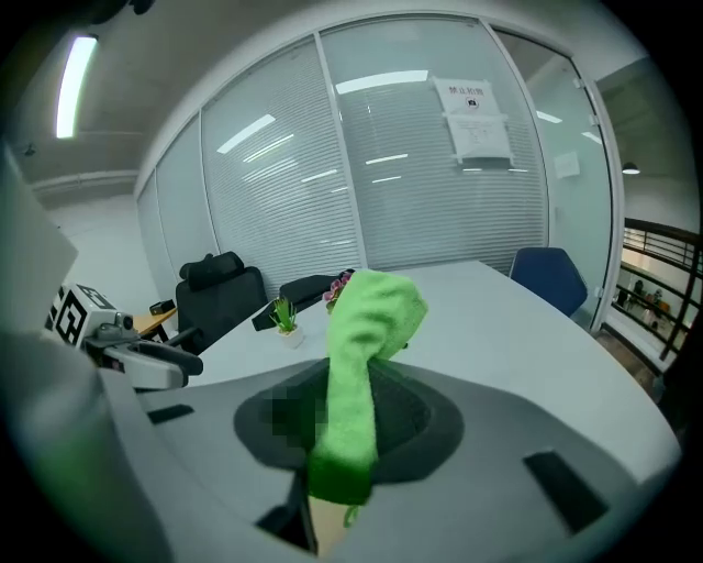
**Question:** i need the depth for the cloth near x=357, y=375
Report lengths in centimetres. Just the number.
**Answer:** 9.4

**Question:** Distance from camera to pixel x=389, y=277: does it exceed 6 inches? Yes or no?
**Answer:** No.

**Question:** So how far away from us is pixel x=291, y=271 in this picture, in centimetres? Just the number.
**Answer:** 97.6

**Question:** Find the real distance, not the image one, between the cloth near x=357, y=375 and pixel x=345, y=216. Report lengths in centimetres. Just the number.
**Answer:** 80.8

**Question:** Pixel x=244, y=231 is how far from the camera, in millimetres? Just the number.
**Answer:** 970

